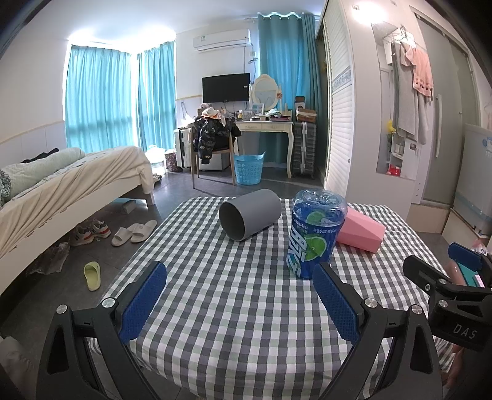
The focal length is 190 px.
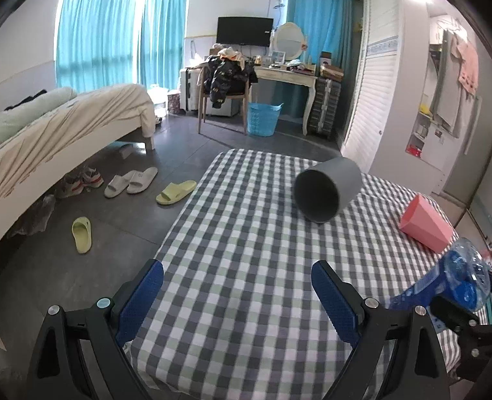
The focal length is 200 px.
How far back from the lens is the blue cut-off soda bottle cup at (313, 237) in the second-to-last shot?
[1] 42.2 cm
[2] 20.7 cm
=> 2
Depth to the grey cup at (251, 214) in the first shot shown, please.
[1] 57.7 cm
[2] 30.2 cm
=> 2
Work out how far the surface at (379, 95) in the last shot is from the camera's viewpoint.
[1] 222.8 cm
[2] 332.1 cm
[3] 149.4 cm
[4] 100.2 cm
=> 4
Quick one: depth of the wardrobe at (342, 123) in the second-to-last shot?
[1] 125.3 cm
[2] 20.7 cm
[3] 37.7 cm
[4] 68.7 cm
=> 1
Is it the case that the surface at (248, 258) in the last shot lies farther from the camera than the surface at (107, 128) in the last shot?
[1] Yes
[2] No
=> 2
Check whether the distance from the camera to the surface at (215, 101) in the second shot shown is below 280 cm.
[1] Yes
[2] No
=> 1
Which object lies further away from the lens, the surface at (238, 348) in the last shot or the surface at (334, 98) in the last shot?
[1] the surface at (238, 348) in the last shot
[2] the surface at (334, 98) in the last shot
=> 2
